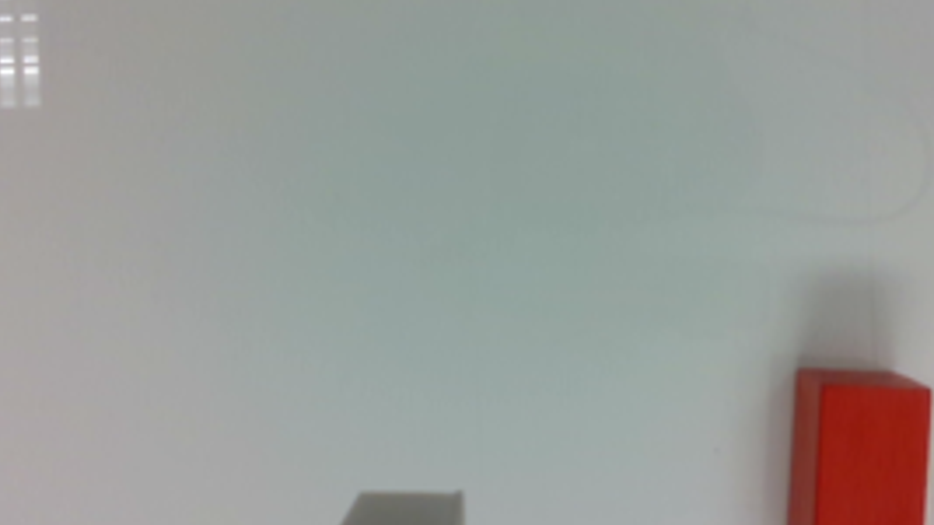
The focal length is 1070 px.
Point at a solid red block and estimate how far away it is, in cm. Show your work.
Pixel: (862, 421)
Edges: (790, 486), (926, 494)
Size in the image = √((926 - 790)² + (494 - 486)²) = 136 px
Physical size ≈ 3.5 cm
Depth = focal length · physical size / size in the image = 1070 · 3.5 / 136 = 27.5 cm
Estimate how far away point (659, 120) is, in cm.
30.4
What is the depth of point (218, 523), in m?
0.305
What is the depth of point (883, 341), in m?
0.305
